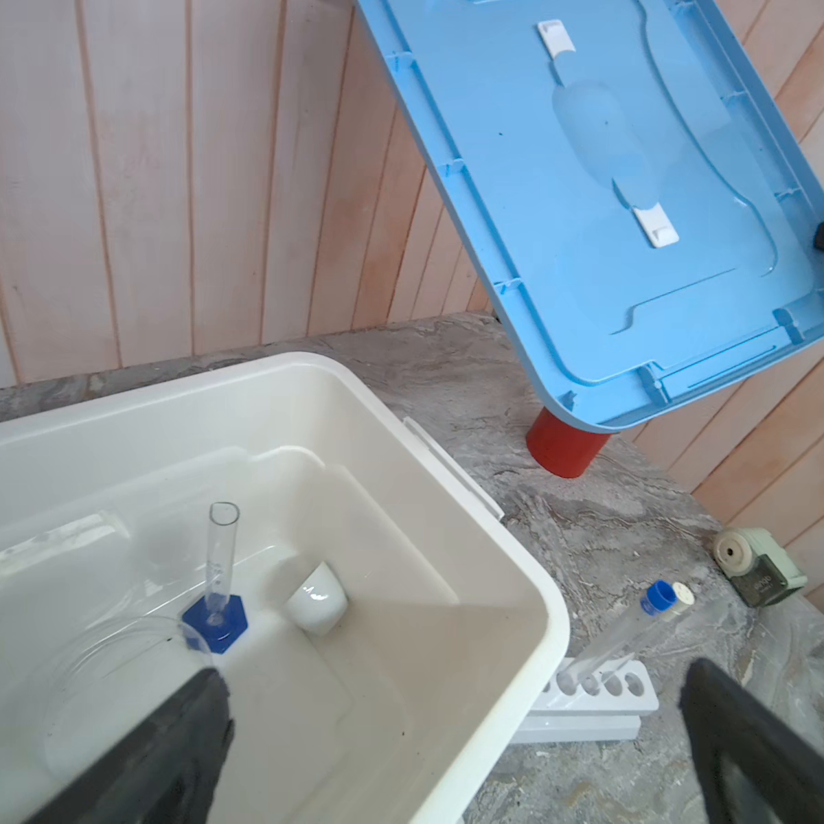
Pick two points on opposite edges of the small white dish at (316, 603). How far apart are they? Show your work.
True size: about 3.8 cm
Edge pixels: (301, 585), (339, 619)
Apparent size = sqrt((339 - 301)^2 + (619 - 585)^2) = 51 px
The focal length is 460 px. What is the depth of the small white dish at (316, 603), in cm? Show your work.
Depth = focal length * true size / apparent size = 460 * 3.8 / 51 = 34.3 cm
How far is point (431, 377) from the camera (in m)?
0.651
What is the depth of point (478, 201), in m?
0.250
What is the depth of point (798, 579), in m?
0.551
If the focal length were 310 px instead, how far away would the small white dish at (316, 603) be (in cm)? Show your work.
Depth = focal length * true size / apparent size = 310 * 3.8 / 51 = 23.1 cm
